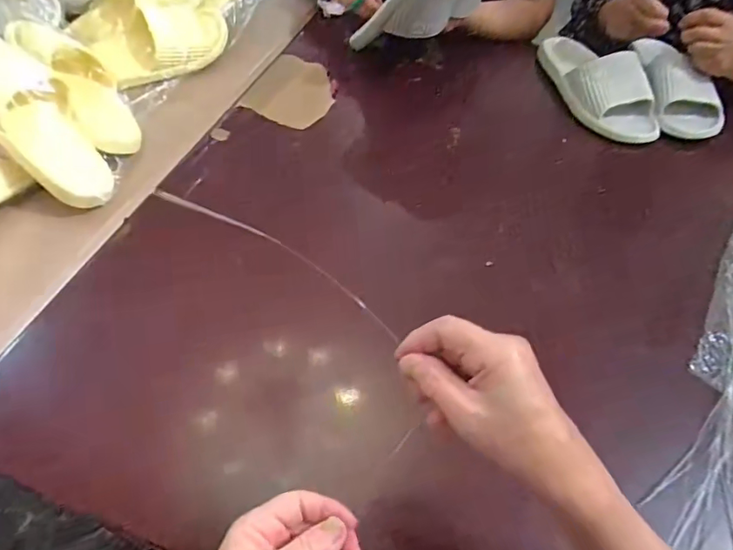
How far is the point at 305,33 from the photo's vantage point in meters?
1.00

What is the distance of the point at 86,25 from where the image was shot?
86.4cm

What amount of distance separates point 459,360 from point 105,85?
712 mm

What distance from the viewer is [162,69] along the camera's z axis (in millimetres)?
806

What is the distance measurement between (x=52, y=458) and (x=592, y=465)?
1.20 metres

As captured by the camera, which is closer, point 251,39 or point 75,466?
point 251,39

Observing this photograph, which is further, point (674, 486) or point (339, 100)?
point (339, 100)

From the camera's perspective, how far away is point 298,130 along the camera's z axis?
800 mm

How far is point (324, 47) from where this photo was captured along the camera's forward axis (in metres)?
0.98

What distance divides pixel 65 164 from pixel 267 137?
0.29 meters

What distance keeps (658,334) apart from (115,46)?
0.89 m

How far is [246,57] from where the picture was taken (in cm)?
93.6

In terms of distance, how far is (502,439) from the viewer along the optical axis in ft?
0.93

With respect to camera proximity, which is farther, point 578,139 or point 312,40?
point 312,40

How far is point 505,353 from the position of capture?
0.951ft

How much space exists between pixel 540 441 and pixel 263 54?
2.925 feet

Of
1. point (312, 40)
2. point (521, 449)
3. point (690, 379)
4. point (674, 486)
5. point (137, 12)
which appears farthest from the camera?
point (312, 40)

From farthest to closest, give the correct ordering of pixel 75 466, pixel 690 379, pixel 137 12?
pixel 75 466, pixel 137 12, pixel 690 379

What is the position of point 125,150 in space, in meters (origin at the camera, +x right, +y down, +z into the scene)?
(-0.336, -0.174, 0.703)

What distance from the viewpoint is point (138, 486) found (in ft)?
3.84

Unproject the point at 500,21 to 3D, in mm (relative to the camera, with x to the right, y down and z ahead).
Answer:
(239, -450, 894)

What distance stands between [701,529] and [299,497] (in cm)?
36.6

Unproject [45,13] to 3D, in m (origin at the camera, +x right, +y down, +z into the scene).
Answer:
(-0.494, -0.403, 0.775)
